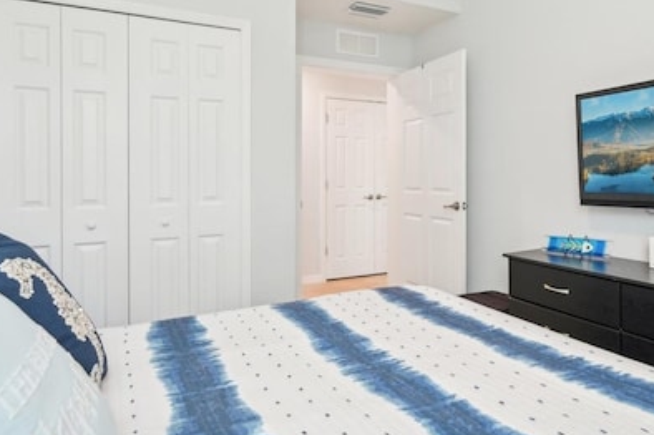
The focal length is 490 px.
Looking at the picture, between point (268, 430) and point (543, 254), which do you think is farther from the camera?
point (543, 254)

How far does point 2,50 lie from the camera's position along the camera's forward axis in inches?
104

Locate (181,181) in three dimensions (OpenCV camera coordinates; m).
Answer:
(-0.87, -0.23, 3.06)

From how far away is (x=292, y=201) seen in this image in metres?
3.31

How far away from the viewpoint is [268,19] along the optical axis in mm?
3150

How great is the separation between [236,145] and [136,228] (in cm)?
76

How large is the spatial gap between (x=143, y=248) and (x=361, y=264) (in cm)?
308

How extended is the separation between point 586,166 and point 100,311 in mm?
2872

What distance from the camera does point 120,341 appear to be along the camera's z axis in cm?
171

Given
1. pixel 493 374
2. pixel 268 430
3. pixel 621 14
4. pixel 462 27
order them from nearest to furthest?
pixel 268 430 < pixel 493 374 < pixel 621 14 < pixel 462 27

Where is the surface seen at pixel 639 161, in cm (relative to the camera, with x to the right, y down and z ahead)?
(161, -28, 234)

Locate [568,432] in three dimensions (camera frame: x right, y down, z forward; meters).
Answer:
(0.50, 0.44, 1.01)

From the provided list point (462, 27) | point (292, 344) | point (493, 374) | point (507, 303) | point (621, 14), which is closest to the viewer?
point (493, 374)

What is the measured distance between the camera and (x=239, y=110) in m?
3.14

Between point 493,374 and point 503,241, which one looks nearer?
point 493,374

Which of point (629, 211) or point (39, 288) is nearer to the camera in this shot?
point (39, 288)

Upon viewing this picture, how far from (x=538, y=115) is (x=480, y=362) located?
2199mm

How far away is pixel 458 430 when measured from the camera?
104cm

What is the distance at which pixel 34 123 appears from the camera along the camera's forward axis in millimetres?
2742

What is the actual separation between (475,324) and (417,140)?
2.53 metres

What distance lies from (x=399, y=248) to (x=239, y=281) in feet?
5.38

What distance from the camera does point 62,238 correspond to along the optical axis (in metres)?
2.84

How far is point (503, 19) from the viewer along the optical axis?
3283 mm
